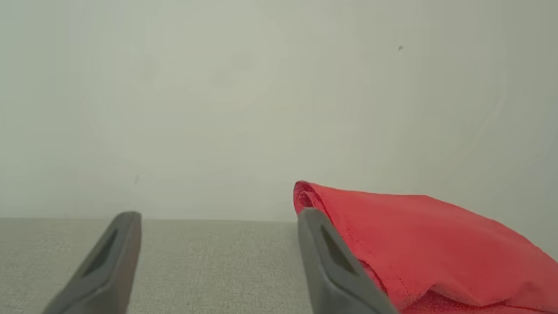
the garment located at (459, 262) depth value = 30.9 cm.
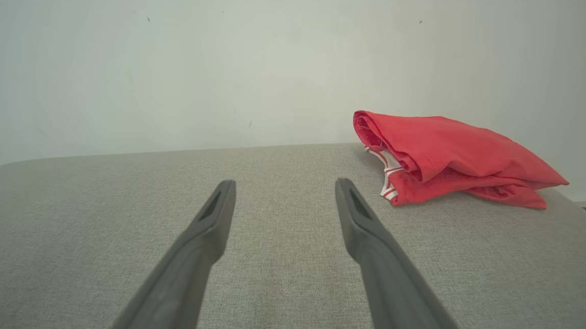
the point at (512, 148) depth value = 29.3 cm.
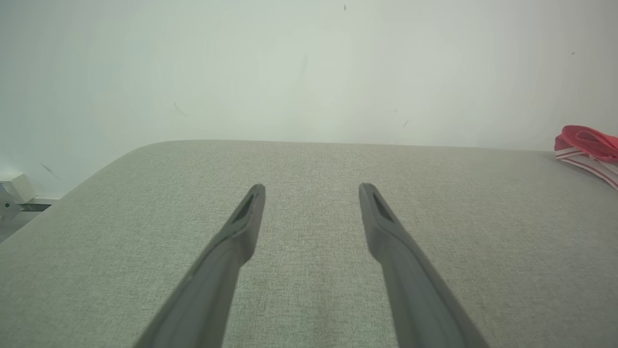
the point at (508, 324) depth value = 17.6 cm.
